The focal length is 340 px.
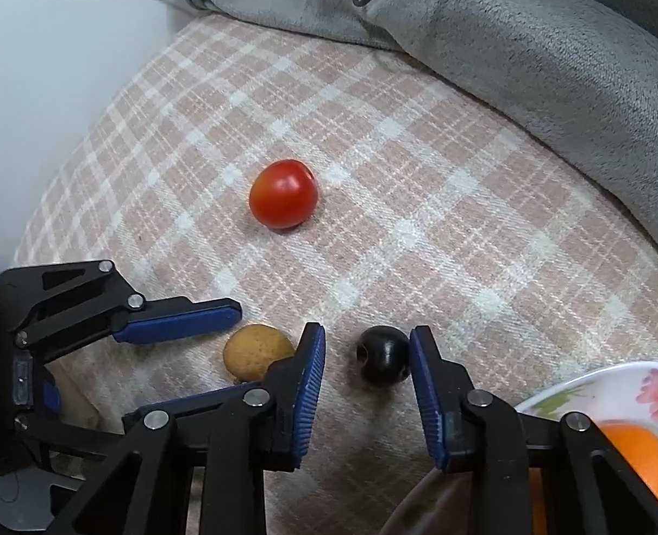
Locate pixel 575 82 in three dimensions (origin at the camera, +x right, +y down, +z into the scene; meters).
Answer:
(0.103, -0.078, 0.097)

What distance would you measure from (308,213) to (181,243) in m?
0.082

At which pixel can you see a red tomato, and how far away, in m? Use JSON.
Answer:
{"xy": [283, 193], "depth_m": 0.143}

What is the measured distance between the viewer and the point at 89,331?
118 millimetres

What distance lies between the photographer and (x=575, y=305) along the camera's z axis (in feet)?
0.391

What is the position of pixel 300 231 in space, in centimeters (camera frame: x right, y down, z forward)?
(-1.4, -1.7, 16.2)

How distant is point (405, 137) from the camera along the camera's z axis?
159 millimetres

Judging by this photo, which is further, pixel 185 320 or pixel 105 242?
pixel 105 242

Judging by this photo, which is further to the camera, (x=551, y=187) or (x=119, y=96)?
(x=119, y=96)

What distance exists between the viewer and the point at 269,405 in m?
0.077

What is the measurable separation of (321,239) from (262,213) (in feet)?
0.099

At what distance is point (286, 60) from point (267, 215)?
0.126 metres

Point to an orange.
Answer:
(643,456)

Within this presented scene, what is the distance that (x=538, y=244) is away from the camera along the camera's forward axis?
130 millimetres

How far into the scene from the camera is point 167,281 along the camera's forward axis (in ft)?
0.579

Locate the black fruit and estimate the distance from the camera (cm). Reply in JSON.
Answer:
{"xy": [383, 355], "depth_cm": 11.9}

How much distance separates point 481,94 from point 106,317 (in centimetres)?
21.2

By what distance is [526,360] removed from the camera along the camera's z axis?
12.1cm

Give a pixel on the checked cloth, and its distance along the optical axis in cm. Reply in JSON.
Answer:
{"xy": [415, 168], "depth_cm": 15.4}

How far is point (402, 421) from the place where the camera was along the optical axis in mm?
129

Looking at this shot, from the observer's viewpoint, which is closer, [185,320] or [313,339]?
[313,339]
